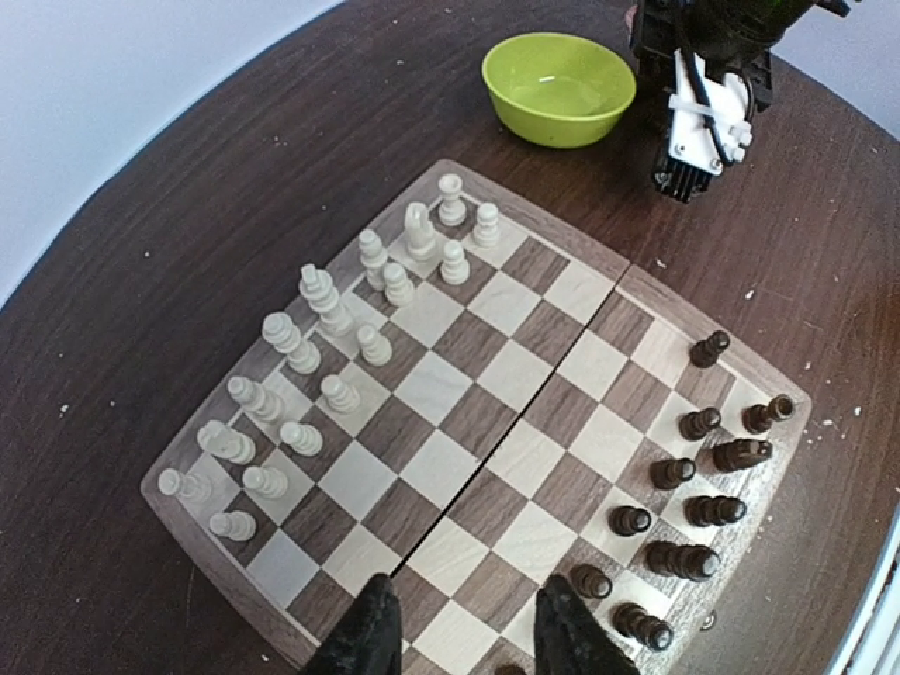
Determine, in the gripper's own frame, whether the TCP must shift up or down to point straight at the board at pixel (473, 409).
Down.
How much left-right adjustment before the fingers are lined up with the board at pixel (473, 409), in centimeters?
0.2 centimeters to the right.
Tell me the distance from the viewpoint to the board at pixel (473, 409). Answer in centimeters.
~23.7 centimeters.
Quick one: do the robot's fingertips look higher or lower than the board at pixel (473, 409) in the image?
Lower.
